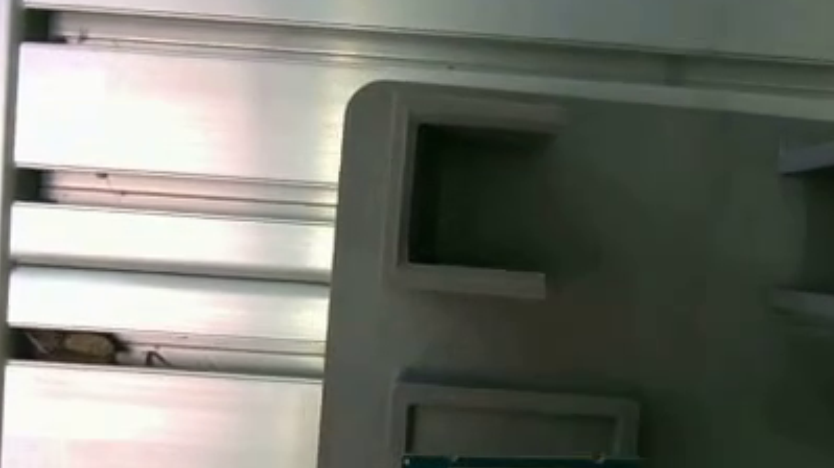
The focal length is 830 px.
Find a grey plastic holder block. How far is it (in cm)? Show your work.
Location: (437, 416)
Edges: (394, 418), (636, 418)
Apparent size = 636 - 394 = 242 px
Actual size ≈ 5.6 cm
Depth = focal length · actual size / apparent size = 830 · 5.6 / 242 = 19.2 cm
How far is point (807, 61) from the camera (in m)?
0.208
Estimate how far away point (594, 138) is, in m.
0.202
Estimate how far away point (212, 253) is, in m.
0.207
